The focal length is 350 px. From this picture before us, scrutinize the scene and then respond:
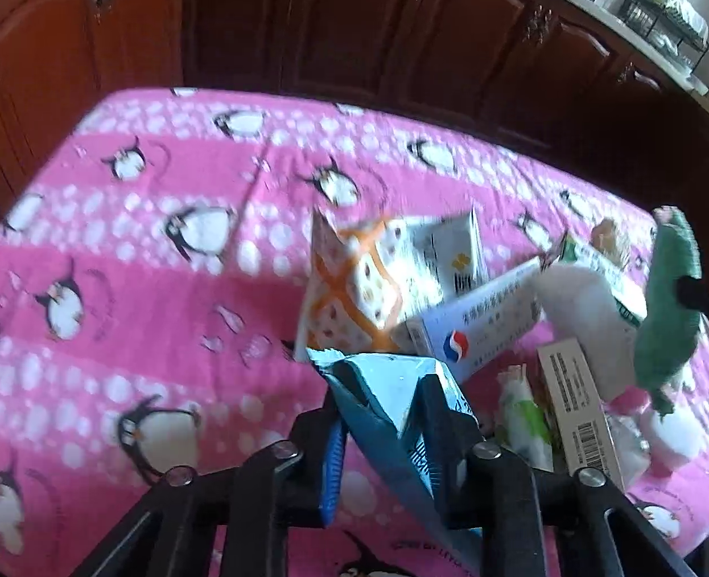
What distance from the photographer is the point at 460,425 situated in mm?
86

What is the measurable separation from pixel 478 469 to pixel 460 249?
172 millimetres

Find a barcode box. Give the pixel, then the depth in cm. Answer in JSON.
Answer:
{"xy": [577, 402], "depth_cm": 15.5}

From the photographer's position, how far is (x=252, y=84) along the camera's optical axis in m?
1.110

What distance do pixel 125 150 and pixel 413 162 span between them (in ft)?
0.905

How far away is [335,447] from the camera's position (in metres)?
0.086

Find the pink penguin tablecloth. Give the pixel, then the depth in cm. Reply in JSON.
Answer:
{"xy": [133, 226], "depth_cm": 22.1}

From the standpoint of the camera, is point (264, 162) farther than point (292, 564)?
Yes

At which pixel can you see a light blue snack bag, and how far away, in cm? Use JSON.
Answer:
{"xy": [389, 391], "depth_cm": 10.2}

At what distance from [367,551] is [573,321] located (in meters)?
0.184

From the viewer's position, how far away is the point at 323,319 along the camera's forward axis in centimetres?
19.5

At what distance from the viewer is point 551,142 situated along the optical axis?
1257 mm

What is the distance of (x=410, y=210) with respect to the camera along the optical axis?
0.922 feet

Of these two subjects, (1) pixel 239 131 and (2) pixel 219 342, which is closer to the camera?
(2) pixel 219 342

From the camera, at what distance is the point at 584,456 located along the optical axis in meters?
0.135

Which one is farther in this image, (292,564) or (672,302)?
(672,302)

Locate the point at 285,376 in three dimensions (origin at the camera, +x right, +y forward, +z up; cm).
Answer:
(-4.0, 19.3, -5.0)

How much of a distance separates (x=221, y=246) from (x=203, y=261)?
1.6cm

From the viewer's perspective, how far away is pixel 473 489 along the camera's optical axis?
0.216 feet

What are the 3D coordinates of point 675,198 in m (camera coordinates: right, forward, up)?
(1.344, 0.982, 0.407)
